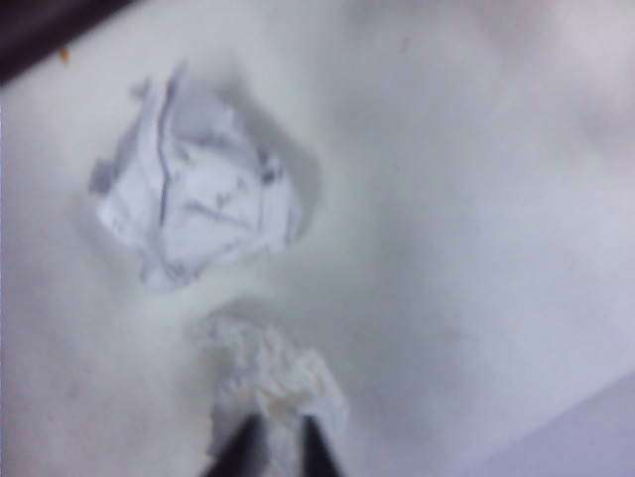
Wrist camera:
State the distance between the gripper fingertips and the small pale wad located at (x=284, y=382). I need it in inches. Distance is 1.4in.
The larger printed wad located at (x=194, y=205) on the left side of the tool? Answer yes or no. Yes.
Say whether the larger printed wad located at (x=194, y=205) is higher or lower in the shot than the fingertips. The larger printed wad located at (x=194, y=205) is higher in the shot.
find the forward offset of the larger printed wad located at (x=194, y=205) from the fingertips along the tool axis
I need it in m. Around 0.037m to go.
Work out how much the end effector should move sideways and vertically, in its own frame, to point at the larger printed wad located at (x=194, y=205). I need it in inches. It's 0.9in to the left and 1.3in up.
